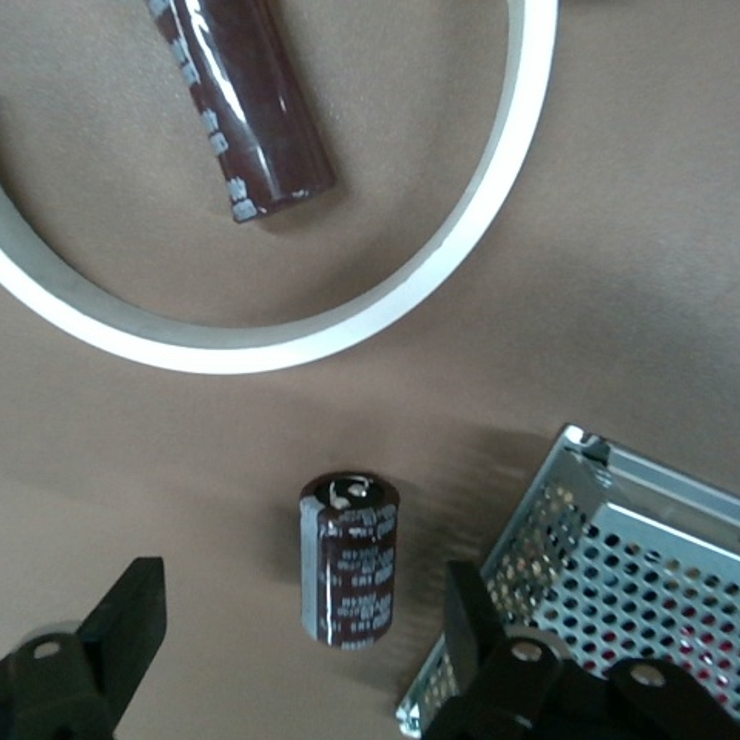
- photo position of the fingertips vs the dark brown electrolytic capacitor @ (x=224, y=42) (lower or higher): lower
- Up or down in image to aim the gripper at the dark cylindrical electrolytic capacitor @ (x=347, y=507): up
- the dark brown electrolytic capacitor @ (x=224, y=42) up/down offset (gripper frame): up by 14.1 centimeters
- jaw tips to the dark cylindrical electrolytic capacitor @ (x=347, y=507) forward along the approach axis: 1.2 centimeters
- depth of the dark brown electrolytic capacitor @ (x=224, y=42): 13.6 centimeters
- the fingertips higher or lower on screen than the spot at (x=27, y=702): higher
